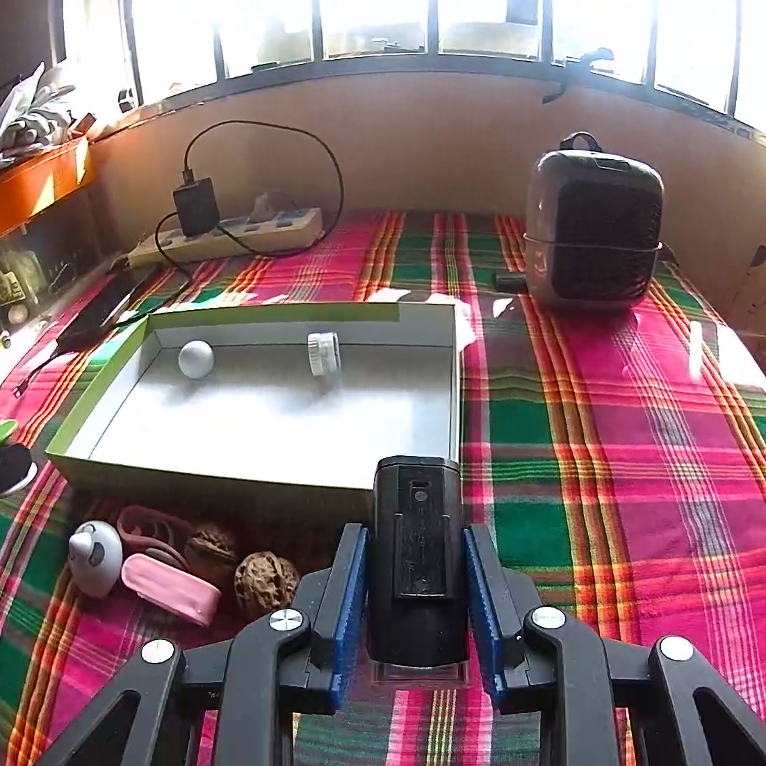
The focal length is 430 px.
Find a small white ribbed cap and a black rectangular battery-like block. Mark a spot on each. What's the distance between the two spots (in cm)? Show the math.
Small white ribbed cap: pixel (322, 353), depth ≈ 25.5 cm
Black rectangular battery-like block: pixel (417, 555), depth ≈ 10.7 cm
Difference in the image plane ≈ 9.7 cm
Depth difference = 25.5 − 10.7 = 14.8 cm
Distance = √(difference in the image plane² + depth difference²) = √(9.7² + 14.8²) = 17.7 cm
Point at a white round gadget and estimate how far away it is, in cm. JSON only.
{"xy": [94, 555], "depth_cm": 16.3}
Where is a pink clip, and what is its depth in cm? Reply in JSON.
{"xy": [171, 588], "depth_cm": 15.4}
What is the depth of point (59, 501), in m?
0.208
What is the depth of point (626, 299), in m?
0.314
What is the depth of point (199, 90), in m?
0.383
